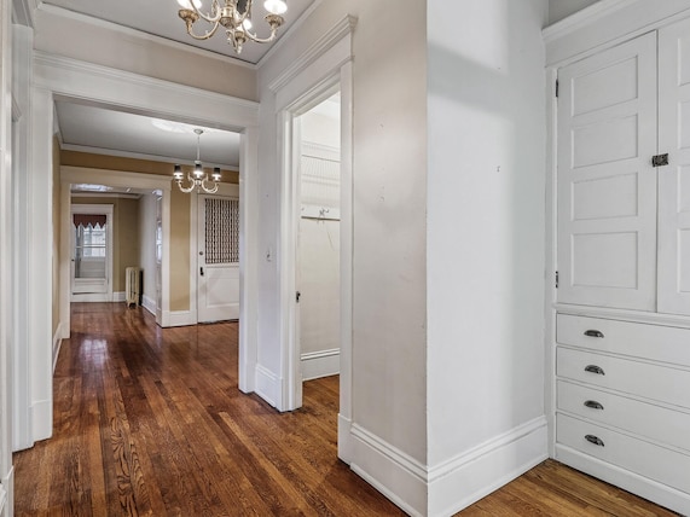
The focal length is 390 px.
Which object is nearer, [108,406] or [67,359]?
[108,406]

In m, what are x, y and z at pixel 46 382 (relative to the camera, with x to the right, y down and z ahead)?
(-1.99, 0.82, 2.59)

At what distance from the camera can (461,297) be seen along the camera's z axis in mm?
1899

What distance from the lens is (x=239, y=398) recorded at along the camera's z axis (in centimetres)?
328

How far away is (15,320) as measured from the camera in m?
2.45

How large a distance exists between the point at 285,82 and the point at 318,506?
274 cm

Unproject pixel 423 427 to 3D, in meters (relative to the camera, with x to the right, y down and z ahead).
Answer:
(0.36, 0.77, 1.77)

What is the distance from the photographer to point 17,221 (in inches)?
96.6

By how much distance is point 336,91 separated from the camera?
2.60 meters

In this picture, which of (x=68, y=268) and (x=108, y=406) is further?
(x=68, y=268)

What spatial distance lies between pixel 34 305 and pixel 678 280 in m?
3.71

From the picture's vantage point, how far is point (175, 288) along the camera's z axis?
6443mm

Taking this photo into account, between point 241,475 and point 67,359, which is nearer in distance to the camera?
point 241,475

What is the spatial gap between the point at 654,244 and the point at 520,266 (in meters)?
0.61

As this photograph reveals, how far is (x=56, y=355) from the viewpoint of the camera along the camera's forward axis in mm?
4447

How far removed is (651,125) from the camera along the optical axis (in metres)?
1.91

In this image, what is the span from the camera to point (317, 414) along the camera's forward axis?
9.68 feet

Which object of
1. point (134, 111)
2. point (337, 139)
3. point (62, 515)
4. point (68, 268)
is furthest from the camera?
point (68, 268)

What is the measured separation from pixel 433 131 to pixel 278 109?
1668mm

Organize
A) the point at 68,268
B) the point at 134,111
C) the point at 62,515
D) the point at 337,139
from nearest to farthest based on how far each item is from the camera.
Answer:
the point at 62,515, the point at 134,111, the point at 337,139, the point at 68,268

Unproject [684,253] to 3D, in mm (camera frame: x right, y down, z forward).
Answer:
(1581, -25, 1806)

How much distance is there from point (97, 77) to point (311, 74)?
4.98ft

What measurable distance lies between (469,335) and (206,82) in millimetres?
2826
